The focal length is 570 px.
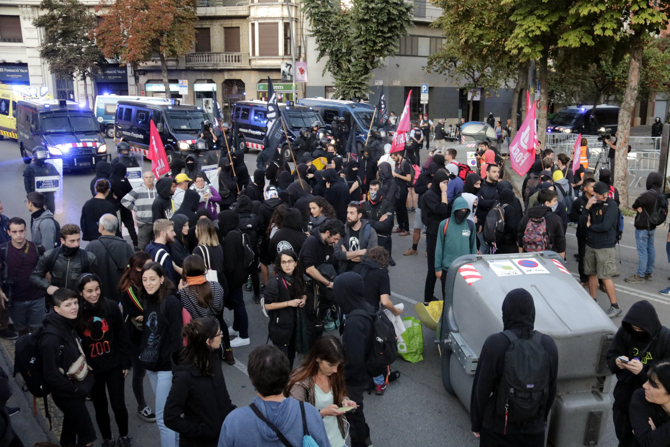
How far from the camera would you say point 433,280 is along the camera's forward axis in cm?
775

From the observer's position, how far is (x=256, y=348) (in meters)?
3.20

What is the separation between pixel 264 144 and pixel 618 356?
953cm

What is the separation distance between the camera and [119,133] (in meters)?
23.2

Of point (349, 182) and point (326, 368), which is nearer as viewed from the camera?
point (326, 368)

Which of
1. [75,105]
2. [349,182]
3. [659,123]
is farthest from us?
[659,123]

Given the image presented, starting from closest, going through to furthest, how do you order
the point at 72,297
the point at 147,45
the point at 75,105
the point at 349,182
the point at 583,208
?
1. the point at 72,297
2. the point at 583,208
3. the point at 349,182
4. the point at 75,105
5. the point at 147,45

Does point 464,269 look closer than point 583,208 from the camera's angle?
Yes

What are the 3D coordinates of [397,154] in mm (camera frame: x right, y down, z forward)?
(1250, -1392, 11445)

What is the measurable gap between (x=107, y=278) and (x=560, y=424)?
14.6 ft

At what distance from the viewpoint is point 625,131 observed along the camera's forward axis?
14328mm

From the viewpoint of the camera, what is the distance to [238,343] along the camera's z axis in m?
6.81

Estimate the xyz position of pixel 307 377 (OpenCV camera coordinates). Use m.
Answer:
(-0.18, 0.98, 3.62)

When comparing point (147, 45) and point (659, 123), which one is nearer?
point (659, 123)

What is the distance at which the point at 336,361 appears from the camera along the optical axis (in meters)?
3.54

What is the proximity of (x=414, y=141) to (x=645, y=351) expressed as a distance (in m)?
14.0

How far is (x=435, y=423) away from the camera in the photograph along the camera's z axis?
5242mm

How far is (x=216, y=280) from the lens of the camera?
5.96m

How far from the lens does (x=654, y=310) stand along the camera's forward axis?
3793mm

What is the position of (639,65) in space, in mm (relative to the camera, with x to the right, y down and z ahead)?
(7703, -3979, 14352)

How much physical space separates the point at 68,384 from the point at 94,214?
13.4 ft

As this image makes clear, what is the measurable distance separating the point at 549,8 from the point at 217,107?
31.9 feet

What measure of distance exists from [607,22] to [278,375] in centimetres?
1379
